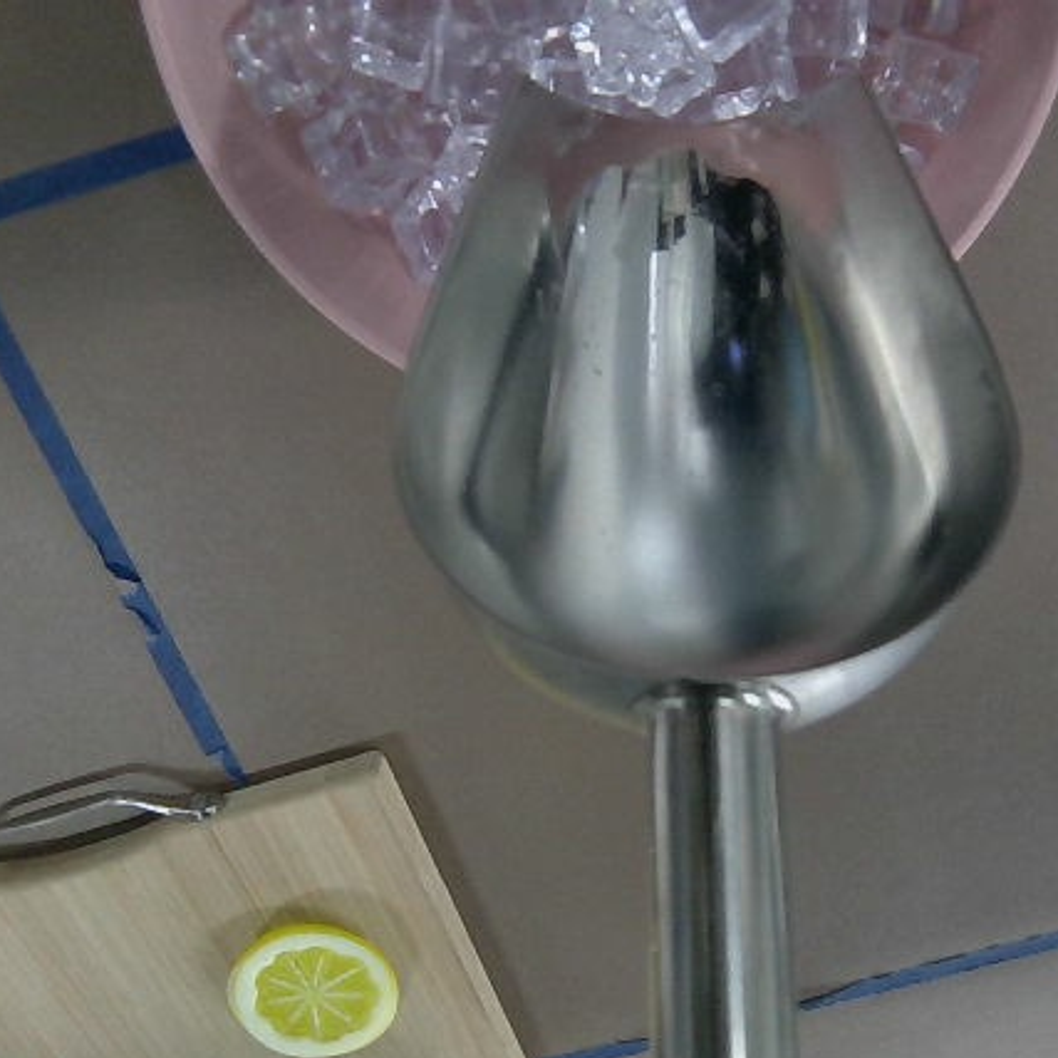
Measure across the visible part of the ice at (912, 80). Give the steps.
True span ≈ 2.4 cm
Edges: (873, 67), (967, 98)
Apparent span = √((967 - 873)² + (98 - 67)²) = 99 px
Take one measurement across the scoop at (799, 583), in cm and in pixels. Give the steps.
True span ≈ 5.6 cm
Edges: (544, 681), (1009, 503)
Apparent span = √((1009 - 544)² + (681 - 503)²) = 498 px
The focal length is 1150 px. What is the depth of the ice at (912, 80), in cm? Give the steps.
Distance from the camera = focal length × true span / apparent span = 1150 × 2.4 / 99 = 27.9 cm
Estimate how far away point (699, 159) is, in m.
0.123
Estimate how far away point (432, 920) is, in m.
0.446
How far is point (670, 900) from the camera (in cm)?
11.0
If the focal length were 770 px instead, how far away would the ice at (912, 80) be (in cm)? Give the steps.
Distance from the camera = focal length × true span / apparent span = 770 × 2.4 / 99 = 18.7 cm
